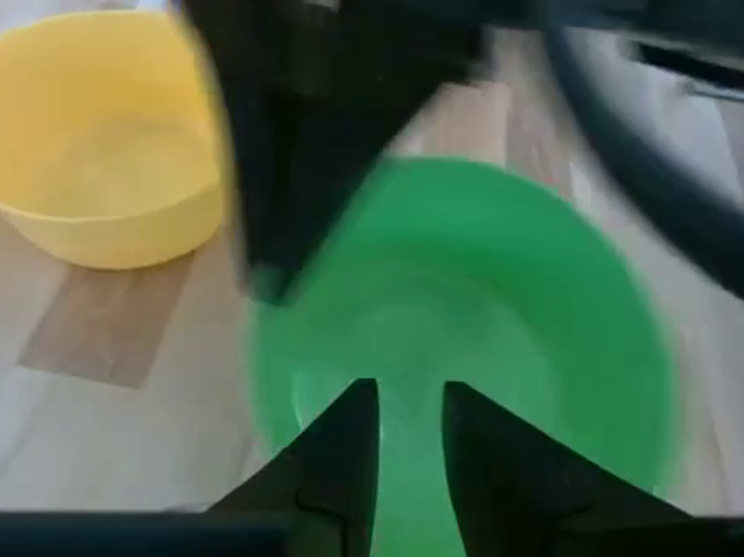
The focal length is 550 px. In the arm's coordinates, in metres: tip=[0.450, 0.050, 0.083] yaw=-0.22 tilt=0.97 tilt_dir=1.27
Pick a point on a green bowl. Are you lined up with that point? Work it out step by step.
Green bowl: at (466, 286)
Going straight down, the gripper lands at: (361, 520)
Gap right in the image ≈ 0.035 m
Gap up in the image ≈ 0.077 m
Image right, in the arm's axes = (cos(yaw), sin(yaw)) = (cos(-0.22), sin(-0.22)) = (0.976, -0.218)
Image up, in the arm's axes = (-sin(yaw), cos(yaw)) = (0.218, 0.976)
Move = gap right * image right + gap up * image up = 0.035 * (0.976, -0.218) + 0.077 * (0.218, 0.976) = (0.051, 0.068) m
New position = tip + move = (0.450, 0.050) + (0.051, 0.068) = (0.501, 0.118) m
Length of the move = sqrt(0.051^2 + 0.068^2) = 0.085 m
Lined up (within 0.02 m)? 0.085 >= 0.02, so no
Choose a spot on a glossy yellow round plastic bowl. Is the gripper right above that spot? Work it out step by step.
Glossy yellow round plastic bowl: at (76, 132)
Going straight down, the gripper lands at: (361, 520)
Gap right in the image ≈ -0.134 m
Gap up in the image ≈ 0.165 m
Image right, in the arm's axes = (cos(yaw), sin(yaw)) = (cos(-0.22), sin(-0.22)) = (0.976, -0.218)
Image up, in the arm's axes = (-sin(yaw), cos(yaw)) = (0.218, 0.976)
Move = gap right * image right + gap up * image up = -0.134 * (0.976, -0.218) + 0.165 * (0.218, 0.976) = (-0.095, 0.190) m
New position = tip + move = (0.450, 0.050) + (-0.095, 0.190) = (0.355, 0.240) m
Length of the move = sqrt((-0.095)^2 + 0.190^2) = 0.212 m
Lined up (within 0.02 m)? 0.212 >= 0.02, so no
